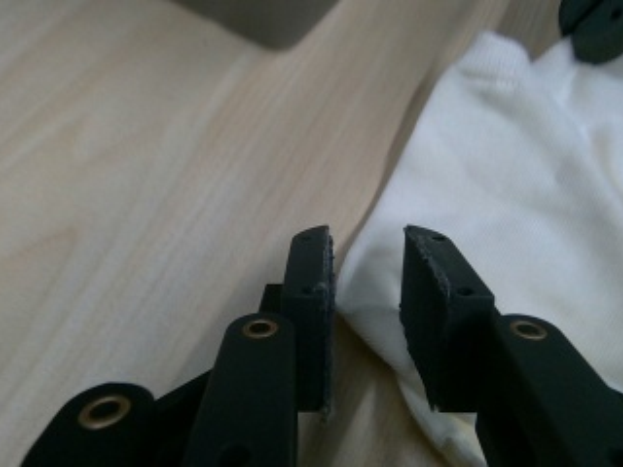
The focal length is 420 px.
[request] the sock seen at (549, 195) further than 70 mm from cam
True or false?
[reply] true
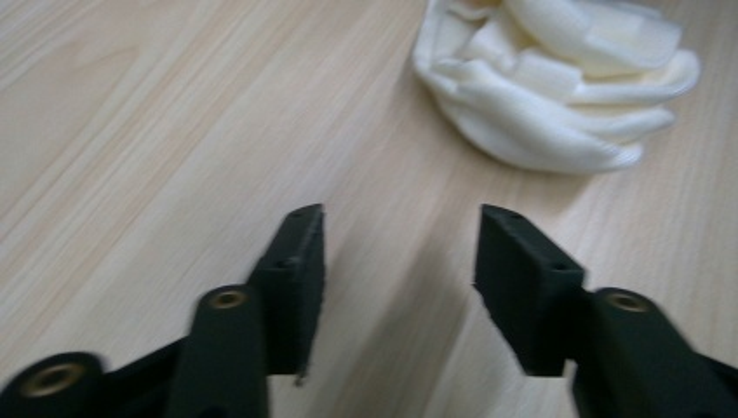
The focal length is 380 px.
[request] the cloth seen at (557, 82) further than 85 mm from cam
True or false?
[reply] true
